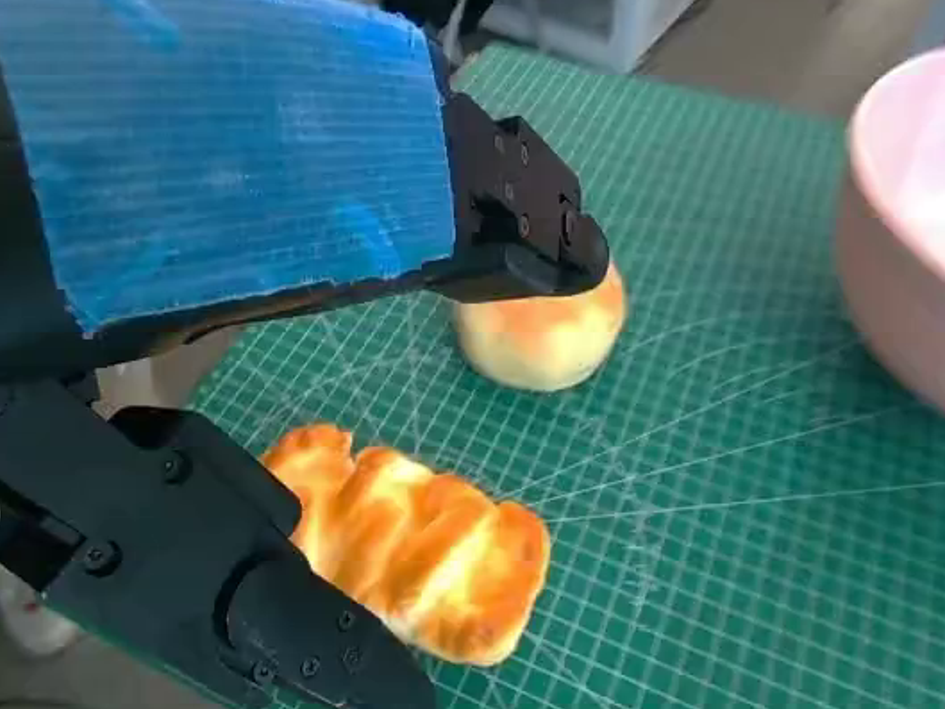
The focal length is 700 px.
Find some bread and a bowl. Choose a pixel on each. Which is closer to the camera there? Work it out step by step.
Bread: at (538, 343), depth ≈ 29.2 cm
Bowl: at (938, 197), depth ≈ 34.2 cm
Comparison: 29.2 < 34.2
Answer: bread
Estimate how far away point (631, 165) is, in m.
0.410
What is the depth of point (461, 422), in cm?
31.1
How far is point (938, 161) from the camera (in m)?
0.334
